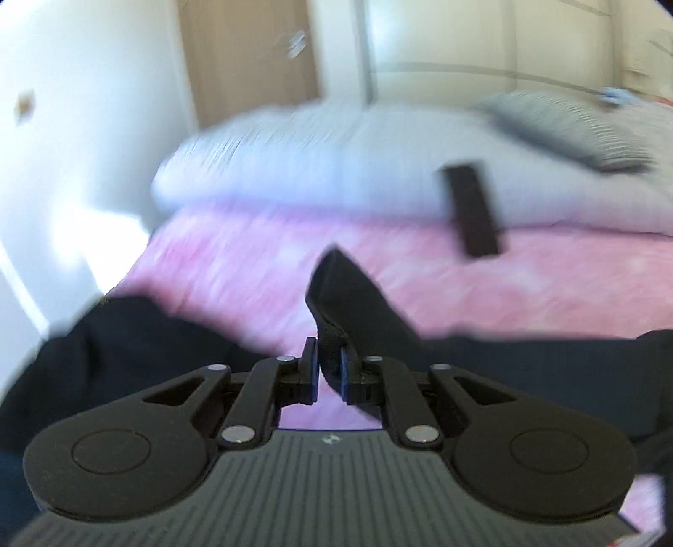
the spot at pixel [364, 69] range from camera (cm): 142.9
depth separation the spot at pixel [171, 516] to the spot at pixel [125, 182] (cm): 124.8
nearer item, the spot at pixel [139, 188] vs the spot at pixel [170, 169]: spot at pixel [170, 169]
